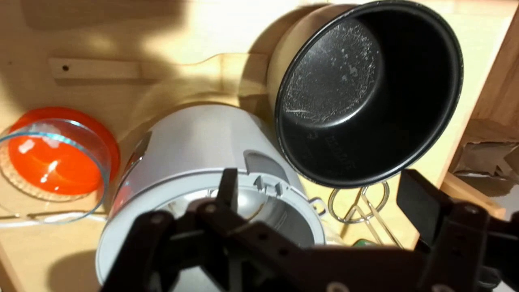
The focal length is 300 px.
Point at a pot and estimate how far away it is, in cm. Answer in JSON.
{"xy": [336, 80], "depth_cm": 48.7}
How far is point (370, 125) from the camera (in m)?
0.507
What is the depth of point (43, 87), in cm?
42.4
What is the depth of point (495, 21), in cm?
49.4
